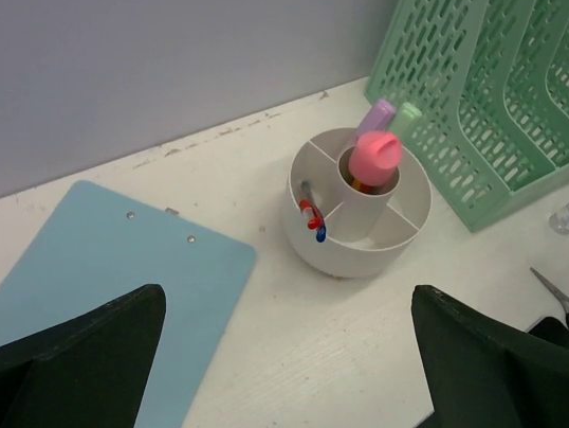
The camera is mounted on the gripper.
Question: To get the pink cap near [377, 155] more centred, should the arm rotate the camera a bit left?
Answer: No

Question: If a spotlight crossed the photo starting at the left edge, would it light the pink cap near [377, 155] after or before lighting the centre?
Answer: After

